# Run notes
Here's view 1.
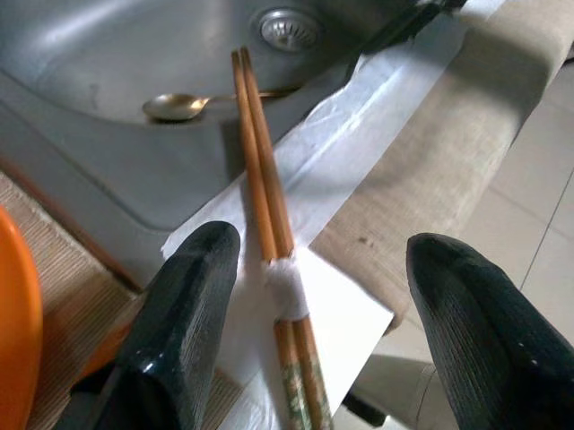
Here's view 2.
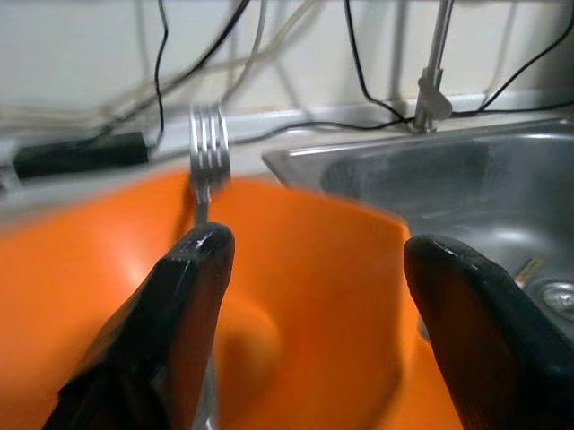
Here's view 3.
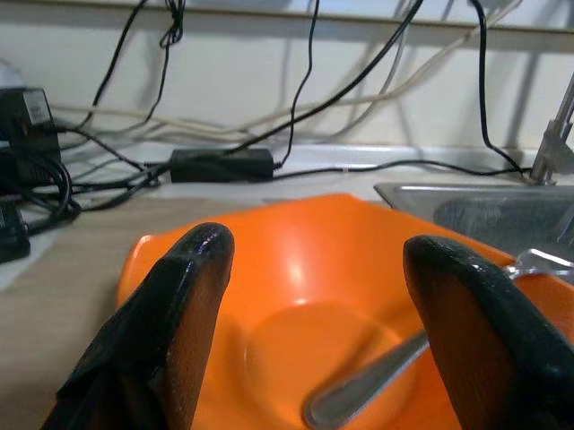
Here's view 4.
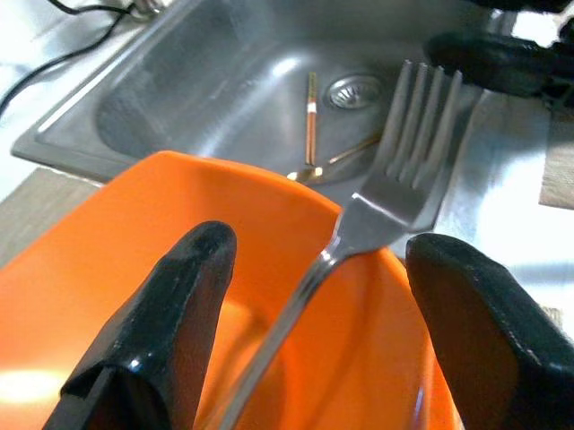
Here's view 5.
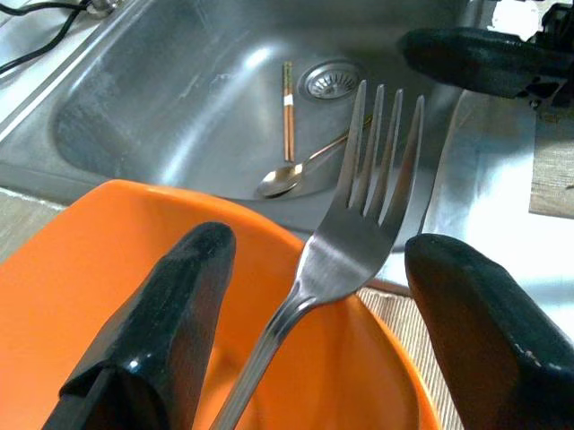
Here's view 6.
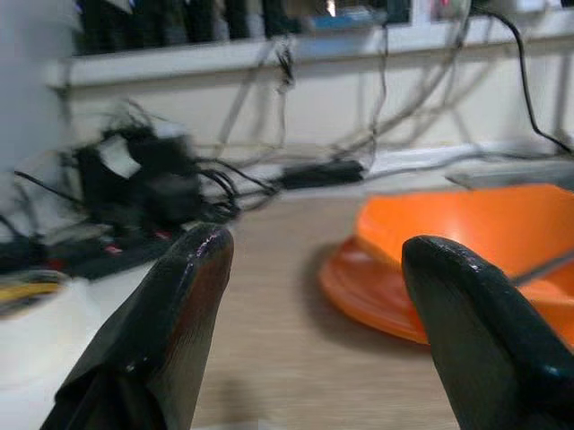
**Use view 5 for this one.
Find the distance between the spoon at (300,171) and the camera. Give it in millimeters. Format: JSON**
{"estimate_mm": 479}

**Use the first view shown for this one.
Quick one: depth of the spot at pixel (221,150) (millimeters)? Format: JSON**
{"estimate_mm": 183}

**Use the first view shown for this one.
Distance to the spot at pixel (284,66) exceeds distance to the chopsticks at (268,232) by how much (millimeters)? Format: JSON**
{"estimate_mm": 329}

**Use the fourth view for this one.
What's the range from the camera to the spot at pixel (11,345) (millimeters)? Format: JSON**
{"estimate_mm": 183}

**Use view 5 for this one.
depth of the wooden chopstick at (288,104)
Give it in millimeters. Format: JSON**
{"estimate_mm": 565}

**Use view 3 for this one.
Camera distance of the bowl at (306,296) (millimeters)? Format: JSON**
{"estimate_mm": 242}

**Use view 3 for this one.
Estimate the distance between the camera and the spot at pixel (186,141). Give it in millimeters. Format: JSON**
{"estimate_mm": 507}

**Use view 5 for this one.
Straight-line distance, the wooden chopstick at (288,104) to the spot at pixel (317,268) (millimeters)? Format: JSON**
{"estimate_mm": 484}

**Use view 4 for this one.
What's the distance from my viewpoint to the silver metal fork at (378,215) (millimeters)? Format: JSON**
{"estimate_mm": 128}

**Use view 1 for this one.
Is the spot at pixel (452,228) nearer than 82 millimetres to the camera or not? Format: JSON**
{"estimate": false}

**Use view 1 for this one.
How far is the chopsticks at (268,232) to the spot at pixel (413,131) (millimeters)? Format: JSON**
{"estimate_mm": 102}

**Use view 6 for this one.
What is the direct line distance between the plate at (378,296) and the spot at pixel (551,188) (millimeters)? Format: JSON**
{"estimate_mm": 173}

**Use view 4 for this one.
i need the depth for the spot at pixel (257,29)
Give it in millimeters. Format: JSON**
{"estimate_mm": 608}

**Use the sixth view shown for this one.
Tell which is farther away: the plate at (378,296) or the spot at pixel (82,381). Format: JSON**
{"estimate": "plate at (378,296)"}

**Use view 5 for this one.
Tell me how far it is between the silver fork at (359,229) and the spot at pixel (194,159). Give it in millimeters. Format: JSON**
{"estimate_mm": 445}

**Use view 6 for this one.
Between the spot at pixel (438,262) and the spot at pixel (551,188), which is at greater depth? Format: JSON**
{"estimate": "spot at pixel (551,188)"}

